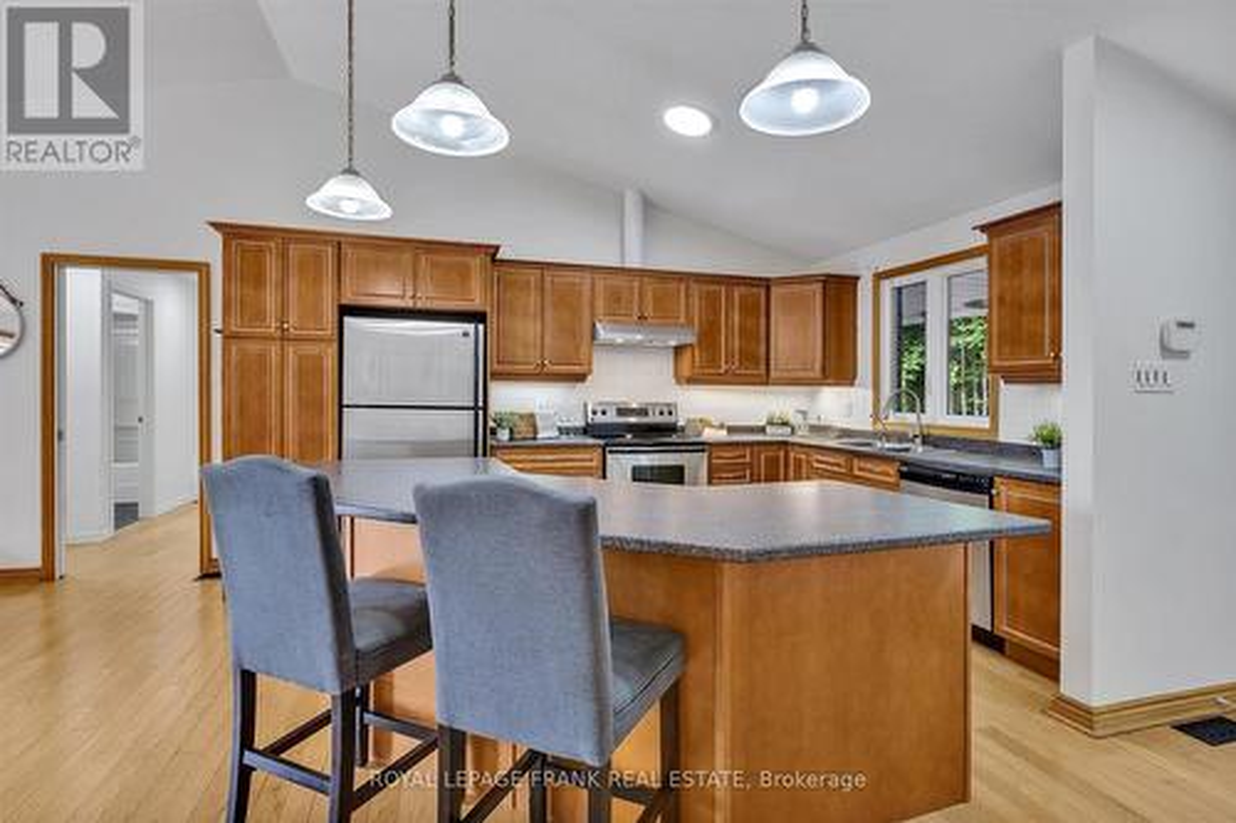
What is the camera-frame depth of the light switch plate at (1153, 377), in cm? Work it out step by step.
Edge pixels: (1132, 377), (1174, 377)
Physical size across the line of sight: about 16.2 cm
Apparent size = 1174 - 1132 = 42 px
Focal length: about 680 px
Depth = focal length * physical size / apparent size = 680 * 16.2 / 42 = 262.3 cm
